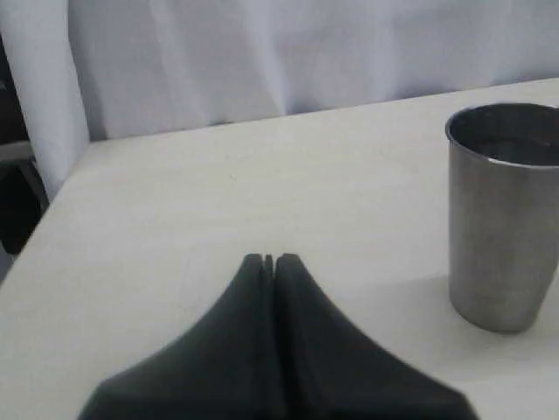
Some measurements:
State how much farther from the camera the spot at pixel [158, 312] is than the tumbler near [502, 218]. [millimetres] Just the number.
110
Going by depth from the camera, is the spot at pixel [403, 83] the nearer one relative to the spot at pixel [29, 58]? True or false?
False
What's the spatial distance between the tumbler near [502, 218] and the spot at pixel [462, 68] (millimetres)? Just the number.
492
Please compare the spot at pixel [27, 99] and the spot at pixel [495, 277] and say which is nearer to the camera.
spot at pixel [495, 277]
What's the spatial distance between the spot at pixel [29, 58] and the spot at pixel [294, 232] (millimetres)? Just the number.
386
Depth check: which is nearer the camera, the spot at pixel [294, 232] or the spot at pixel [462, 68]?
spot at pixel [294, 232]
